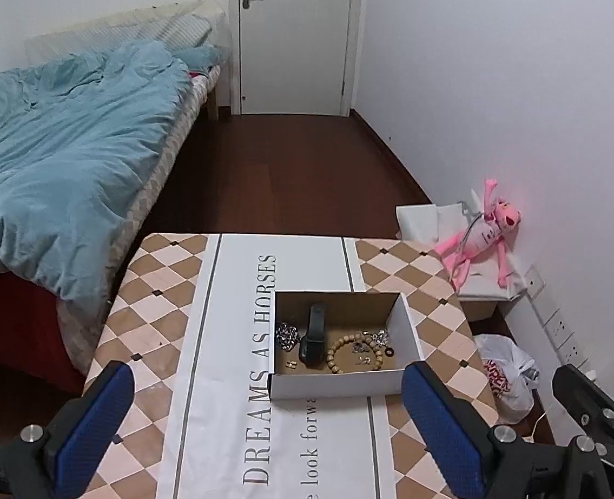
**Question:** From where this photo was taken, how far away is pixel x=442, y=103? Roughly is fine. Answer in a sentence.
**Answer:** The distance between the camera and pixel x=442, y=103 comes out to 129 centimeters.

**Question:** Answer this for the image: pixel x=44, y=70 closer to the camera than the table at pixel x=166, y=289?
**Answer:** No

**Question:** Seen from the camera, which is farther off, pixel x=473, y=439 or pixel x=209, y=164? Answer in a sentence.
**Answer:** Of pixel x=473, y=439 and pixel x=209, y=164, the more distant from the viewpoint is pixel x=209, y=164.

**Question:** Could you work out the distance between the table at pixel x=166, y=289 and pixel x=473, y=439? Roughly is fine. Answer in a sentence.
**Answer:** As the crow flies, the table at pixel x=166, y=289 to pixel x=473, y=439 is 50 centimeters.

**Question:** Find how much deeper pixel x=213, y=484 is than pixel x=70, y=442 in this image. Roughly is fine. Answer in a sentence.
**Answer:** The distance from the camera to pixel x=213, y=484 minus the distance to pixel x=70, y=442 comes out to 23 centimeters.

**Question:** Is distance camera to pixel x=481, y=385 smaller than 20 centimeters?
**Answer:** No

**Question:** How far is pixel x=209, y=164 located from pixel x=481, y=385? Roughly is fine. Tell me briefly.
**Answer:** Pixel x=209, y=164 and pixel x=481, y=385 sit about 169 centimeters from each other.

